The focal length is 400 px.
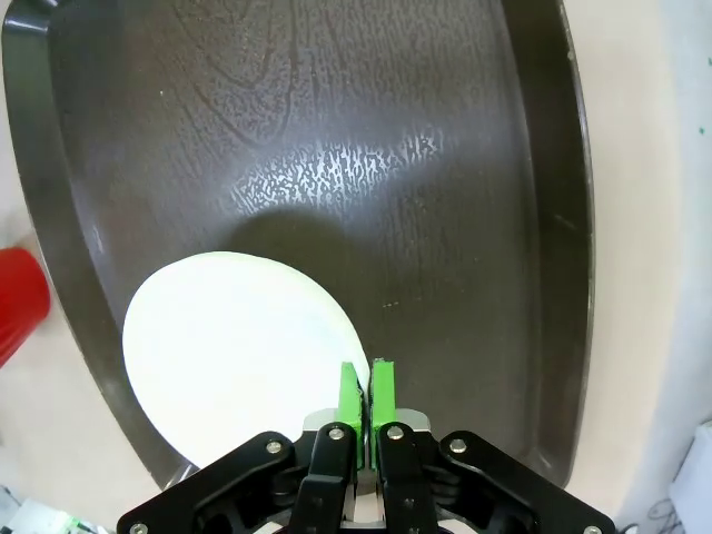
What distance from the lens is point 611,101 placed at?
5.84 inches

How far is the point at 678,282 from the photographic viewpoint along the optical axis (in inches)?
6.82

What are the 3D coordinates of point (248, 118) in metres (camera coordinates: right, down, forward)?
(-0.052, -0.072, 0.170)

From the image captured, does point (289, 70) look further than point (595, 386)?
No

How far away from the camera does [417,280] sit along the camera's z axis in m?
0.191

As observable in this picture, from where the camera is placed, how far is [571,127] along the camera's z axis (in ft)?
0.457

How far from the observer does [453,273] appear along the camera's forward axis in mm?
188

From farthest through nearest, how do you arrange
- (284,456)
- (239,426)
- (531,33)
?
(239,426) > (531,33) > (284,456)

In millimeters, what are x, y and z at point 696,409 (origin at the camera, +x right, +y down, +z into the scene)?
(1389, 555, 1187)

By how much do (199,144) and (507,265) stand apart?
15.9cm

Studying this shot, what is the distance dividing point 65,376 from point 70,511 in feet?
0.997

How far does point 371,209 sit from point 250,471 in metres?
0.126

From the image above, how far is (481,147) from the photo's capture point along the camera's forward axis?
165mm

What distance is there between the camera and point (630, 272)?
0.578 feet

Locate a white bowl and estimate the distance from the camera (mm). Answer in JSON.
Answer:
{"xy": [231, 347], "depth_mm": 157}

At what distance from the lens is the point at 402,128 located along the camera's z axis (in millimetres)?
166

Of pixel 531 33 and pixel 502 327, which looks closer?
pixel 531 33

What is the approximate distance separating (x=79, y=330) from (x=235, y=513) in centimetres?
19.2
